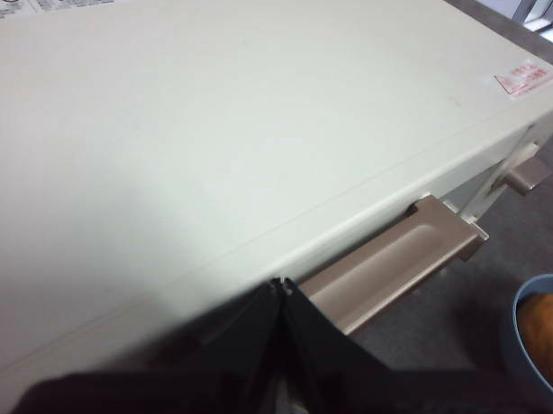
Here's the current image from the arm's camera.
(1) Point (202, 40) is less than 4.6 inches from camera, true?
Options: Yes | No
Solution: No
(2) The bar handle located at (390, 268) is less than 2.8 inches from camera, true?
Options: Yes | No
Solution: No
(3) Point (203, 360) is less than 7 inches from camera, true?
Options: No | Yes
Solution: Yes
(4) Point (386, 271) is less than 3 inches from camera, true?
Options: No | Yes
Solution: No
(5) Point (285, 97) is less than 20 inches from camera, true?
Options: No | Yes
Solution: Yes
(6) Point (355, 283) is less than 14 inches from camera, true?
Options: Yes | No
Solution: Yes
